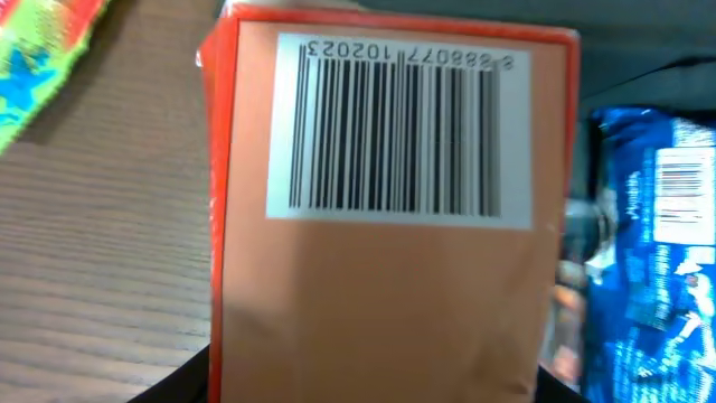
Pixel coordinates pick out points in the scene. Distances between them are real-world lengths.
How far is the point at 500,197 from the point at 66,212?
180 millimetres

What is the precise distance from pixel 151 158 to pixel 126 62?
0.042 m

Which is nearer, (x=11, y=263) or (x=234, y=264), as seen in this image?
(x=234, y=264)

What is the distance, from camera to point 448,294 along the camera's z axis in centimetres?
5.9

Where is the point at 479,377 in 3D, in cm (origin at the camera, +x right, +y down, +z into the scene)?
(1.9, 2.9, 5.9)

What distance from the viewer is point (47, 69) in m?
0.139

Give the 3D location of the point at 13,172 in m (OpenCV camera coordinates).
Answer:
(-0.148, -0.013, 0.154)

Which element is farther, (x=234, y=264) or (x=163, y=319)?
(x=163, y=319)

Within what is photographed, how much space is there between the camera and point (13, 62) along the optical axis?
0.443 feet

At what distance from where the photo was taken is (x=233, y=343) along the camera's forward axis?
2.27 inches

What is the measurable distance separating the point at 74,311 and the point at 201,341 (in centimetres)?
5.7

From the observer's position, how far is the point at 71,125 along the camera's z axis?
0.154 m

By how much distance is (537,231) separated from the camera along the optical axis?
0.059 m

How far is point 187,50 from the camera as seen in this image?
156 mm

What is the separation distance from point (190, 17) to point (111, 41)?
3.5 centimetres

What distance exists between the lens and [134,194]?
158 millimetres
